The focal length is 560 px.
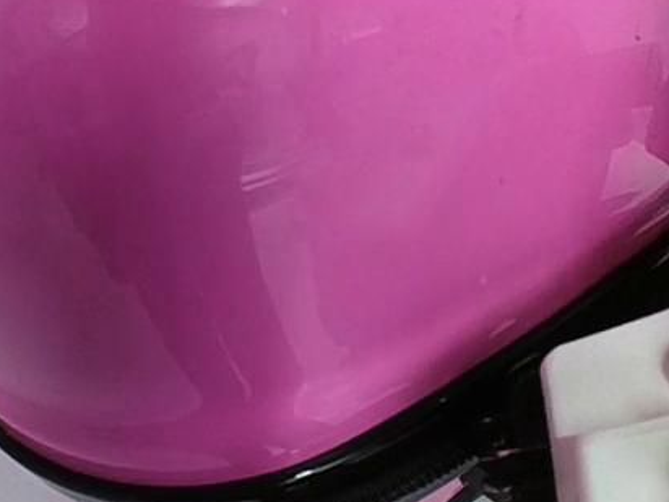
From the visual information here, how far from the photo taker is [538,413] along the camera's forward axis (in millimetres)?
70

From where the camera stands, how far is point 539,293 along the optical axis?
0.09 meters

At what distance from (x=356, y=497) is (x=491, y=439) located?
0.081ft

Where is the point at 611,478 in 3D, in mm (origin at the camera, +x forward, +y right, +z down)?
(54, 32, 26)

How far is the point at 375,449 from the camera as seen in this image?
3.40 inches

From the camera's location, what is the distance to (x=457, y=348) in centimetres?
8.7

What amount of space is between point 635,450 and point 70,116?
7.0cm

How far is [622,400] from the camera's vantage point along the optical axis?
2.39 inches

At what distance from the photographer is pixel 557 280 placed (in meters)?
0.09

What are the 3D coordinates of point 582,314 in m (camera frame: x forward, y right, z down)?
(0.096, 0.046, 0.012)

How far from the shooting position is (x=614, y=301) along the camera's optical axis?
0.10 m

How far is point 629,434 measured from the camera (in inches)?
2.18

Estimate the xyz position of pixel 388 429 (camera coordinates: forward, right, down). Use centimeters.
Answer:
(8.7, 0.9, 2.9)

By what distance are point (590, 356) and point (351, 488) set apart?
0.04 meters

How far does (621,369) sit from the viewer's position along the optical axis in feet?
0.20
